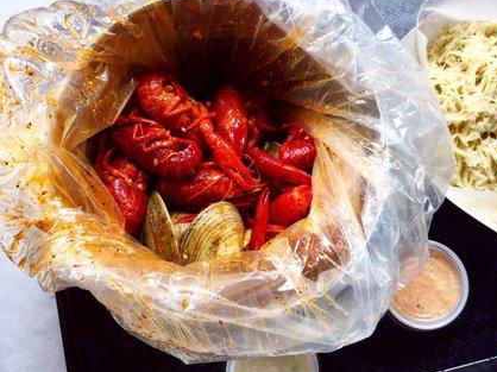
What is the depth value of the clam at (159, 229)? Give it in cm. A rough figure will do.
73 cm

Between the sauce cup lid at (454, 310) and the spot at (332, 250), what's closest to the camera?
The spot at (332, 250)

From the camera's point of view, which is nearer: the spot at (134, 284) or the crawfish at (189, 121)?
The spot at (134, 284)

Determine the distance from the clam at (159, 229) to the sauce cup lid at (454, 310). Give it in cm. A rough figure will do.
23 cm

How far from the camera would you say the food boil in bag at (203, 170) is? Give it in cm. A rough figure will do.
76 cm

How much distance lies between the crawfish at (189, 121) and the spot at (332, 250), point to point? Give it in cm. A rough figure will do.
15 cm

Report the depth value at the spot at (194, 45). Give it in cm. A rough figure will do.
76 cm

